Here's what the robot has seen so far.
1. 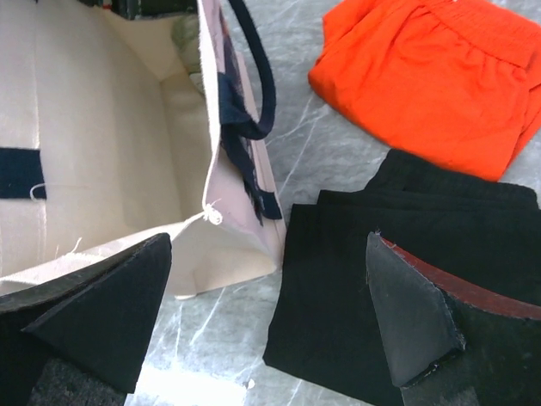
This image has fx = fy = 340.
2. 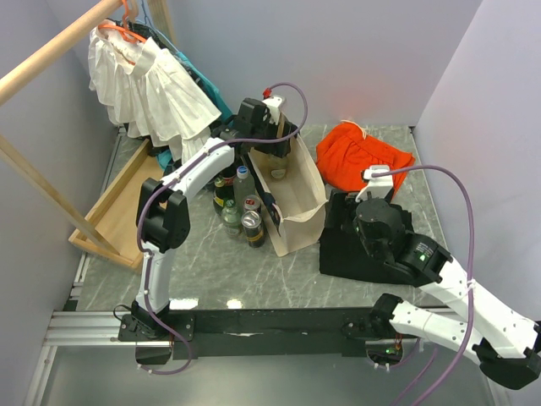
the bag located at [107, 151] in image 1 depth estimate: 31.1 cm
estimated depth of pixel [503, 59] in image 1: 43.5 cm
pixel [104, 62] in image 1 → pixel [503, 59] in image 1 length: 48.9 cm
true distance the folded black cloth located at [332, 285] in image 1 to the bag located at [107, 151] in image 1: 26.6 cm
